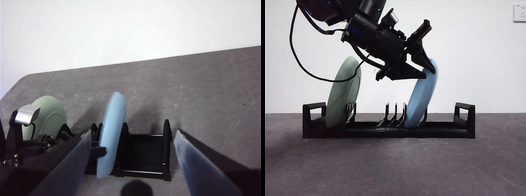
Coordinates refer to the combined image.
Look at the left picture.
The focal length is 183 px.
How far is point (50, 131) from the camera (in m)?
0.48
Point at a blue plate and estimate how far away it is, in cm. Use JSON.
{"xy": [111, 130], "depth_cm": 34.5}
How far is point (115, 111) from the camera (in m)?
0.36
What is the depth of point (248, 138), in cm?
44.4
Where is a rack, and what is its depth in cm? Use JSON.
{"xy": [146, 153], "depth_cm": 48.2}
